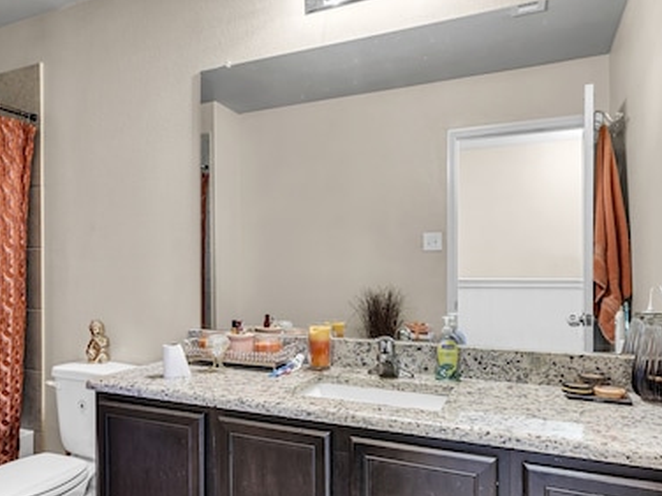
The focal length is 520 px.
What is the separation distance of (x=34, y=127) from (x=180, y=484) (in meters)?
1.99

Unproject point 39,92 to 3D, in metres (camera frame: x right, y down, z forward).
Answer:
(-1.51, -0.81, 2.54)

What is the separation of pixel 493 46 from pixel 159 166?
1419mm

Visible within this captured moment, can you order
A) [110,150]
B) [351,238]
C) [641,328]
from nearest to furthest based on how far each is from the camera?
[641,328], [351,238], [110,150]

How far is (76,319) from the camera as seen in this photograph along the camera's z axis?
8.04 feet

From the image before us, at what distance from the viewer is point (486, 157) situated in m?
1.82

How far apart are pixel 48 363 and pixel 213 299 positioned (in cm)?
109

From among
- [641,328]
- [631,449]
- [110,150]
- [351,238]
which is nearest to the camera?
[631,449]

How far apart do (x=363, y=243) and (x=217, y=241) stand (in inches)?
25.2

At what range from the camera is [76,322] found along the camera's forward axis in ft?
8.04

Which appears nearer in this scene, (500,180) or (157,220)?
(500,180)

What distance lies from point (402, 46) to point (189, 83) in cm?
92

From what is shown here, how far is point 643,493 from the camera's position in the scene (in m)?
1.14

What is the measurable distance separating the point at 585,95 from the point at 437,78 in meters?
0.46

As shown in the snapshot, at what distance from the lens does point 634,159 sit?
1.70 m

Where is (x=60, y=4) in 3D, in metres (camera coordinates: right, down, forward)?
(-1.35, -1.21, 2.46)

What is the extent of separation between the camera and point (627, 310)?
1701mm

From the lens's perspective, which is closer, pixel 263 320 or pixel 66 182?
pixel 263 320

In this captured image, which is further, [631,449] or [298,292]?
[298,292]

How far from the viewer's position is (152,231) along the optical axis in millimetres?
2282

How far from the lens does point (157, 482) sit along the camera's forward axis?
1.57 m

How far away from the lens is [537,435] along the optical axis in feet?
3.99

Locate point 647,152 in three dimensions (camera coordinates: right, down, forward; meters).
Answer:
(0.93, -0.28, 1.67)
